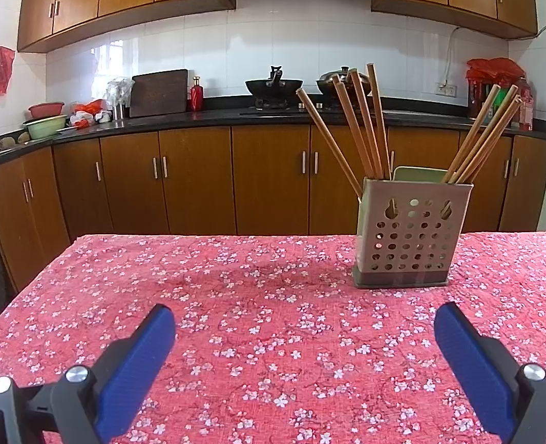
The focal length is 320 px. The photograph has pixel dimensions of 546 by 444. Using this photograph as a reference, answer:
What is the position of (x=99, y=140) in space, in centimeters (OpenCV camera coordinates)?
(-97.9, -44.5, 153.1)

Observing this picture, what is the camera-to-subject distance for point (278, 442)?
0.645ft

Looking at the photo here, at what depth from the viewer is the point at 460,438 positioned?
0.563 ft

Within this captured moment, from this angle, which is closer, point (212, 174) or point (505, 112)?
point (505, 112)

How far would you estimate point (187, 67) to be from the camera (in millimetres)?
1905

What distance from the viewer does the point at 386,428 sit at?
19.8 centimetres

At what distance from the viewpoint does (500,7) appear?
1.24 metres

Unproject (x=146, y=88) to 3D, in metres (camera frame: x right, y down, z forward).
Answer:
(-0.881, -0.895, 1.897)

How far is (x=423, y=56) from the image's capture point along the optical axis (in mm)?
1769

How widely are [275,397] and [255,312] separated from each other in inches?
4.75

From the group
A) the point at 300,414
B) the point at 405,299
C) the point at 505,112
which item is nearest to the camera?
the point at 300,414

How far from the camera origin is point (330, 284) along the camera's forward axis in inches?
15.63

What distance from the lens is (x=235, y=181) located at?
1583 millimetres

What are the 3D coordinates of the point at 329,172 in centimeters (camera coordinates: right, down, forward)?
(27.7, -24.9, 154.0)

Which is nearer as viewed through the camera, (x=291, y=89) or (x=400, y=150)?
(x=400, y=150)

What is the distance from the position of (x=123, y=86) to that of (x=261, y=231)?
55.09 inches

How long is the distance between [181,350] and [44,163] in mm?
1838

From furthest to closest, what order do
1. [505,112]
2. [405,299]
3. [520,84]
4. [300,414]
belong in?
[520,84] → [405,299] → [505,112] → [300,414]

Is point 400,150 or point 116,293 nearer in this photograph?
point 116,293

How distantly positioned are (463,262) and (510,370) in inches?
17.02

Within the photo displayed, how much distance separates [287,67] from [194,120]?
79.4 centimetres

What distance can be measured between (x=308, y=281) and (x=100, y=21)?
6.981 ft

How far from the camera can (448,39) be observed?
5.572 feet
